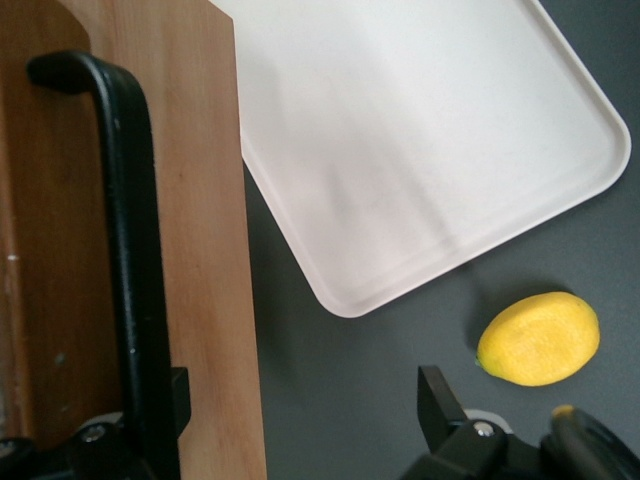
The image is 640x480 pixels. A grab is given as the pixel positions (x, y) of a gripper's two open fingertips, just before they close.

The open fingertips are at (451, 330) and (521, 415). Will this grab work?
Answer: No

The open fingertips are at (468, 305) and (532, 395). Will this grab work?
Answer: Yes

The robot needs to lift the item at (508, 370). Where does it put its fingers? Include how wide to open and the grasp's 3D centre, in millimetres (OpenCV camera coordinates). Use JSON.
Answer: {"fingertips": [[490, 296], [583, 374]], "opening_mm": 82, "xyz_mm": [157, 70, 286]}

